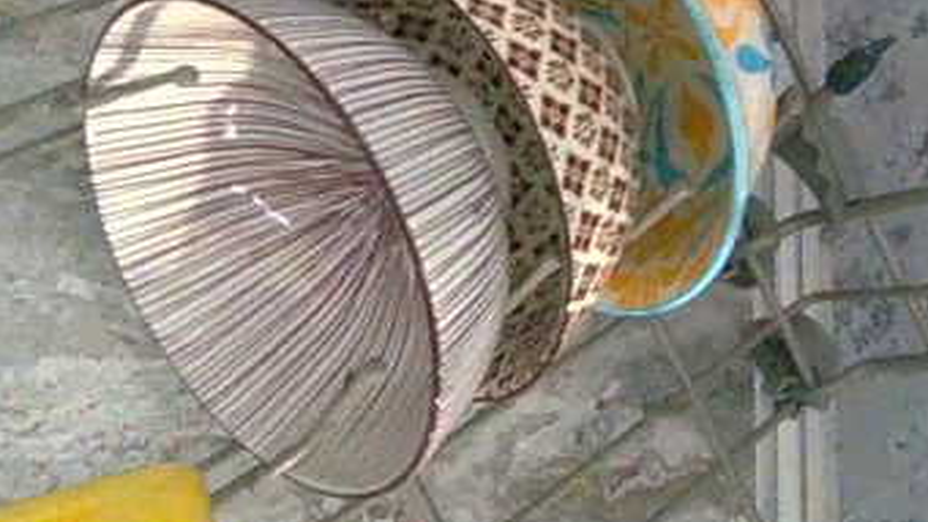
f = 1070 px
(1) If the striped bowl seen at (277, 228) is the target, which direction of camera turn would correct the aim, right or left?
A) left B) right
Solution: A)
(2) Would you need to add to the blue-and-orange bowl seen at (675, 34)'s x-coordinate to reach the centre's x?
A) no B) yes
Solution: A)
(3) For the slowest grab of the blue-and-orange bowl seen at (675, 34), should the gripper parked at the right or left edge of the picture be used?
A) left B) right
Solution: A)
